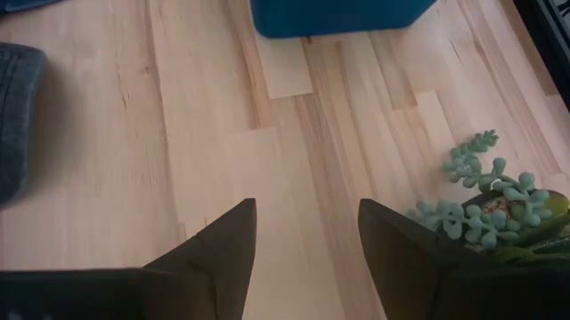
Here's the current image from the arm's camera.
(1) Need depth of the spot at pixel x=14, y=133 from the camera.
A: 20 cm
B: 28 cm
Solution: A
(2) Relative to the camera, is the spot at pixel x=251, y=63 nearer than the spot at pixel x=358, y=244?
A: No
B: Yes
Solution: A
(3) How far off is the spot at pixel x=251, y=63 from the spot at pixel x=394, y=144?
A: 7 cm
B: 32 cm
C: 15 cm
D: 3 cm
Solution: C
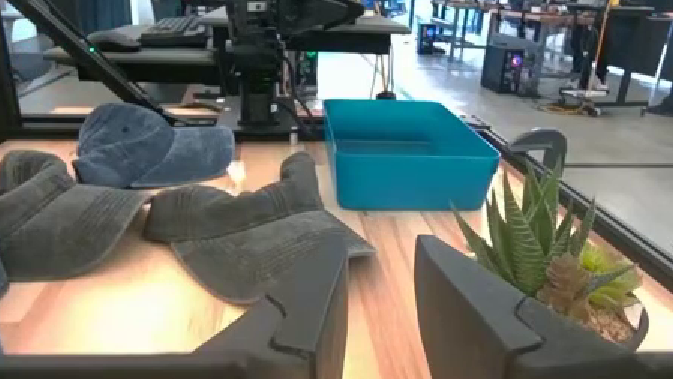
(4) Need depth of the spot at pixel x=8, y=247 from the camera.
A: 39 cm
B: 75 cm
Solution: A
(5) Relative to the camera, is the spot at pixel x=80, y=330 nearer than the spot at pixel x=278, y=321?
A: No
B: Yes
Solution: A
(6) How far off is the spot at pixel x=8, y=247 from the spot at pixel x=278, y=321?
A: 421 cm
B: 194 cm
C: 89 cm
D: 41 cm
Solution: D
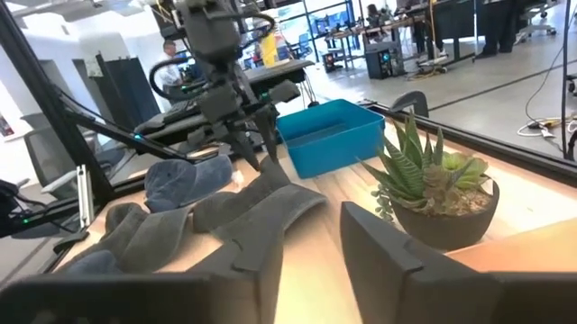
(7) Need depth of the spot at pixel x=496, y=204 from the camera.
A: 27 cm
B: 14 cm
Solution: A
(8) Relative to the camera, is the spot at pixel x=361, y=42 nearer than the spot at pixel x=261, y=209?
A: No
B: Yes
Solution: A
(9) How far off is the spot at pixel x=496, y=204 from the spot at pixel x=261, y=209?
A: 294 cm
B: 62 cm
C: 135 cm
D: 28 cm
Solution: D
